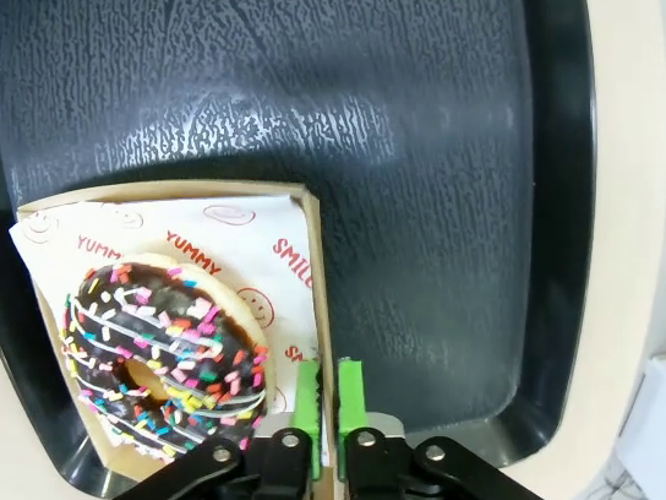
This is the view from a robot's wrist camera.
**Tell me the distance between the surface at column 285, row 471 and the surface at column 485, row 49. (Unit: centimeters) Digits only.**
17.7

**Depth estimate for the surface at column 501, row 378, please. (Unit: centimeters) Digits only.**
22.7

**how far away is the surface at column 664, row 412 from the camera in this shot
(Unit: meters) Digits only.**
1.215

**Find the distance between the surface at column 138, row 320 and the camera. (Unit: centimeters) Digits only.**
14.8

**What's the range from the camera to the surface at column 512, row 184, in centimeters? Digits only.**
19.3

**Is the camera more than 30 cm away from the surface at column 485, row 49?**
no

